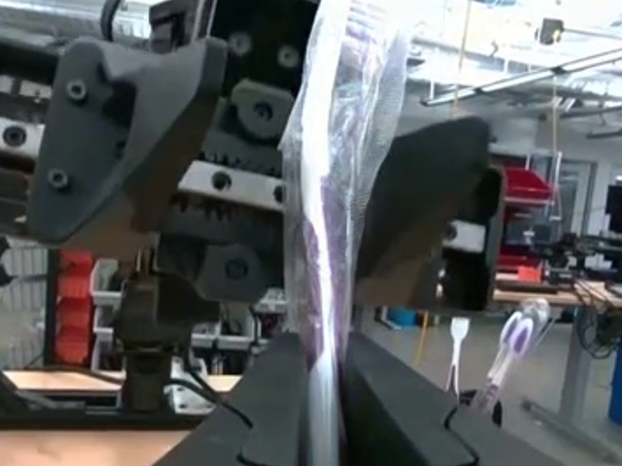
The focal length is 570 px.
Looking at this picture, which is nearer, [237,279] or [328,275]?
[328,275]

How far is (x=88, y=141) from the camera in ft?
0.497

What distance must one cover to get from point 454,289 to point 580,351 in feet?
10.618

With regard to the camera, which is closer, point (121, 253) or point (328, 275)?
point (328, 275)

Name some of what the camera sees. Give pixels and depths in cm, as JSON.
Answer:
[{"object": "wrapped toothbrush", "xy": [323, 169], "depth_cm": 10.3}]

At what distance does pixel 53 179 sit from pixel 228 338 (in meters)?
2.262

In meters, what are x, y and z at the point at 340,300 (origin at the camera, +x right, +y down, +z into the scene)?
(0.005, 0.012, 0.100)

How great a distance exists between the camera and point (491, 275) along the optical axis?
0.202 metres

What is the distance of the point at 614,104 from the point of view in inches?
214.79

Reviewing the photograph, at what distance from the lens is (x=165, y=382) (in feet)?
2.076

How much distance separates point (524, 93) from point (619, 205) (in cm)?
135.7

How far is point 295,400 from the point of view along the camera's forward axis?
0.242 ft

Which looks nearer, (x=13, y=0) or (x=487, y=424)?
(x=487, y=424)

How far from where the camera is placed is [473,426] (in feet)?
0.224

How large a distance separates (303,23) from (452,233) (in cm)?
9.3

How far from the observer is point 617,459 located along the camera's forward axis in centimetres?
274.4

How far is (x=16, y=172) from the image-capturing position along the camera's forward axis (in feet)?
0.544

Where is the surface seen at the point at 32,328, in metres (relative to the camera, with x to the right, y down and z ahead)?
(-1.366, 0.468, 2.623)
